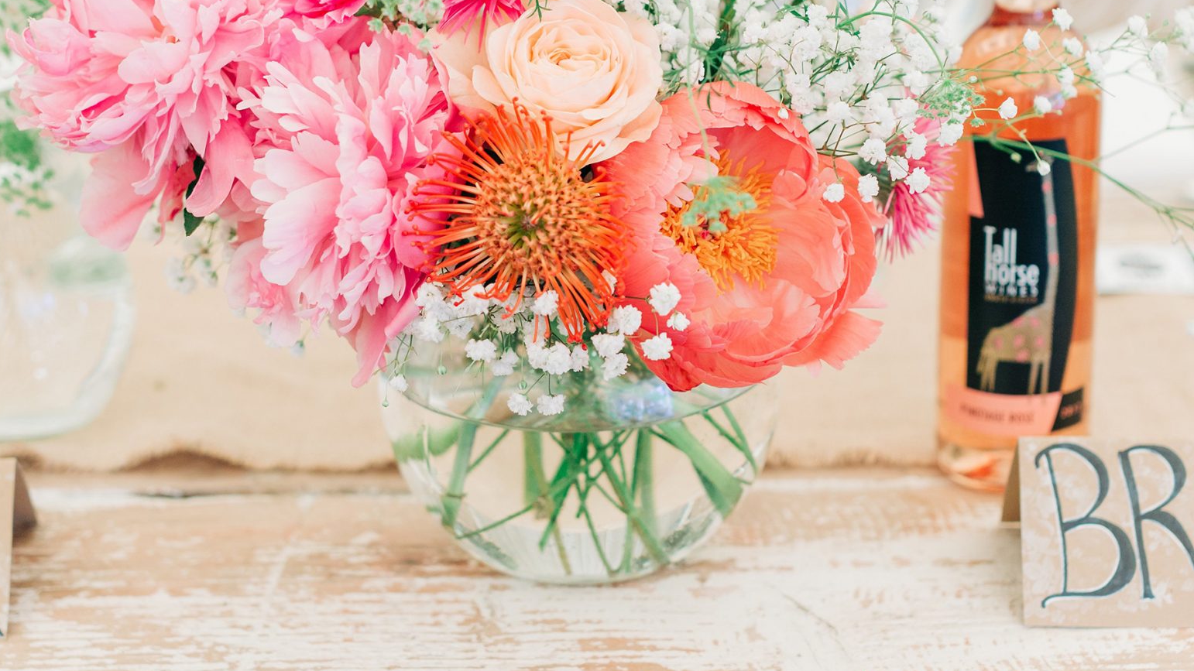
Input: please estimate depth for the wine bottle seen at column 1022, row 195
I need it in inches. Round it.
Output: I'd say 43 in.
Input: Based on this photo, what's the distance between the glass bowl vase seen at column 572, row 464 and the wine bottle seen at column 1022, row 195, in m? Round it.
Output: roughly 0.24 m
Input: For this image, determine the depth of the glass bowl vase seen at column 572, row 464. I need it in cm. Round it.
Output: Roughly 102 cm.
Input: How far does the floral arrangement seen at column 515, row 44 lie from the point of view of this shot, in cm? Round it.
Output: Looks like 87 cm.
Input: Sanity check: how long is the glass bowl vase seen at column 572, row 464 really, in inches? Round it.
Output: It's about 6 in long.
